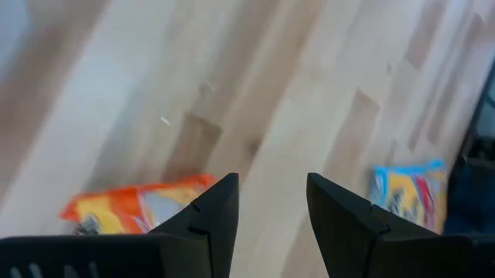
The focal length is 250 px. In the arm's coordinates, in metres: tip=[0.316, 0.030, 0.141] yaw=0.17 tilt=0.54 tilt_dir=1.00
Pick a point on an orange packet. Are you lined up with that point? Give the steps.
Orange packet: pixel (131, 210)
Spot straight below the gripper: (205, 166)
Error right in the image ≈ -0.063 m
Error up in the image ≈ -0.030 m
Image right, in the arm's axes = (cos(yaw), sin(yaw)) = (cos(0.17), sin(0.17)) = (0.986, 0.169)
Image up, in the arm's axes = (-sin(yaw), cos(yaw)) = (-0.169, 0.986)
Move = error right * image right + error up * image up = -0.063 * (0.986, 0.169) + (-0.030) * (-0.169, 0.986) = (-0.057, -0.040) m
Target = tip + move = (0.316, 0.030) + (-0.057, -0.040) = (0.259, -0.010) m
Distance to move = sqrt((-0.057)^2 + (-0.040)^2) = 0.070 m
Lined up (within 0.02 m)? 0.070 >= 0.02, so no
